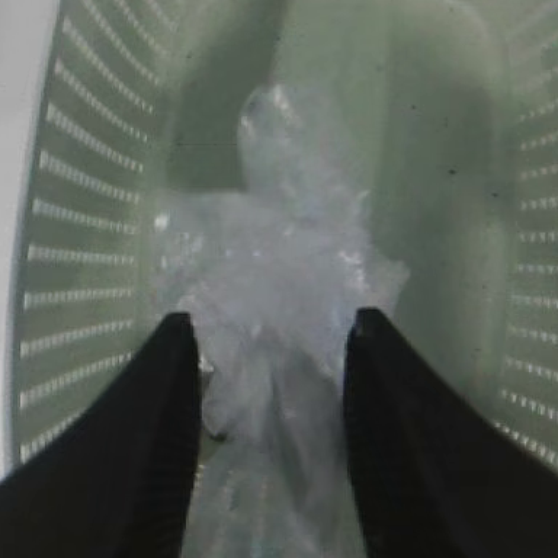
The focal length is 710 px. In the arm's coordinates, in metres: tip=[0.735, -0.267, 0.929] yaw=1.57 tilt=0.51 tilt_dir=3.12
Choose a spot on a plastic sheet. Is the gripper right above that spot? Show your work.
Plastic sheet: pixel (279, 255)
Spot straight below the gripper: (258, 287)
Gap right in the image ≈ 0.008 m
Gap up in the image ≈ 0.011 m
Image right, in the arm's axes = (cos(yaw), sin(yaw)) = (cos(1.57), sin(1.57)) = (0.001, 1.000)
Image up, in the arm's axes = (-sin(yaw), cos(yaw)) = (-1.000, 0.001)
Move = gap right × image right + gap up × image up = 0.008 × (0.001, 1.000) + 0.011 × (-1.000, 0.001) = (-0.011, 0.008) m
New position = tip + move = (0.735, -0.267) + (-0.011, 0.008) = (0.724, -0.259) m
Length of the move = √((-0.011)² + 0.008²) = 0.014 m
Lined up (within 0.02 m)? 0.014 < 0.02, so yes
